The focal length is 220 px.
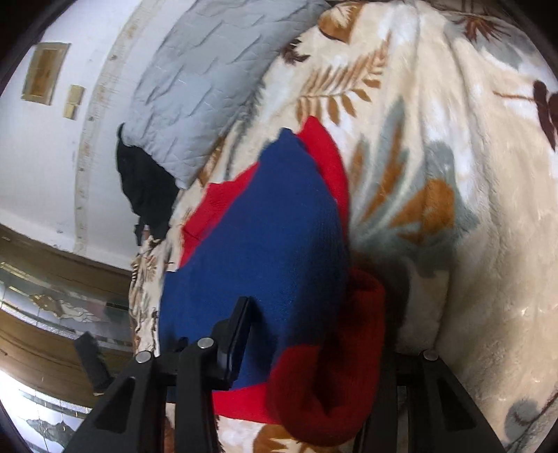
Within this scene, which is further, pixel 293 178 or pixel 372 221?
pixel 293 178

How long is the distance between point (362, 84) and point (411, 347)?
0.207m

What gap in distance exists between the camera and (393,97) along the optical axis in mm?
101

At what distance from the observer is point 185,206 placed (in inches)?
19.05

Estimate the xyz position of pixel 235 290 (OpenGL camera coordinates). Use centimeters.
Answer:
(-3.7, -3.5, -16.5)

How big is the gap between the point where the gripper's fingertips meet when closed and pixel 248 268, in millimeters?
48

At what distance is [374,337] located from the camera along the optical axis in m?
0.074

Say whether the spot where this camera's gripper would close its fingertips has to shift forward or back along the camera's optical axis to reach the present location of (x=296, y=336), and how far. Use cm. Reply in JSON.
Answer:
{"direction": "back", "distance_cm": 4.7}

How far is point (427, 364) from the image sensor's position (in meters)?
0.060

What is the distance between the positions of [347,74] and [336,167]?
0.438ft

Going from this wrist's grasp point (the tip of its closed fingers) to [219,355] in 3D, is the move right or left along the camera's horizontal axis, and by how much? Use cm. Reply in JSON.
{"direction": "left", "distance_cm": 2.7}

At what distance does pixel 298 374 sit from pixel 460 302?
7.0 centimetres

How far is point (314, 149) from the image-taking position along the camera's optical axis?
161 mm

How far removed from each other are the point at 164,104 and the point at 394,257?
0.536 meters

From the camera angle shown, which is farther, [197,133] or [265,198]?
[197,133]

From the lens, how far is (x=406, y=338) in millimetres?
78

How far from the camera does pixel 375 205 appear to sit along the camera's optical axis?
111 millimetres

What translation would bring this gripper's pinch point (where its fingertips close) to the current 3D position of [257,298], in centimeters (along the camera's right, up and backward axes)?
(-1.8, 0.2, -0.9)

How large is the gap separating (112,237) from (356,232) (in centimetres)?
151.1

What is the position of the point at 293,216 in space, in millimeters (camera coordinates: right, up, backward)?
(7, 19, -140)

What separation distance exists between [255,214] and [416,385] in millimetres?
173

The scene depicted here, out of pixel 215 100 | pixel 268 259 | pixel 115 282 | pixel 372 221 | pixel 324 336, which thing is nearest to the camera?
pixel 324 336

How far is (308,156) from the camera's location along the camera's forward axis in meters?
0.154

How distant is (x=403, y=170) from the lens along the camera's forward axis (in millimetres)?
97

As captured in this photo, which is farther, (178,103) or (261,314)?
(178,103)

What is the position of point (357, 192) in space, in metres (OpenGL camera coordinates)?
(0.047, 0.033, -0.127)

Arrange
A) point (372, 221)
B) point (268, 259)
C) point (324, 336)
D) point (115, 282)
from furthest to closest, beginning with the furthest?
point (115, 282) → point (268, 259) → point (372, 221) → point (324, 336)
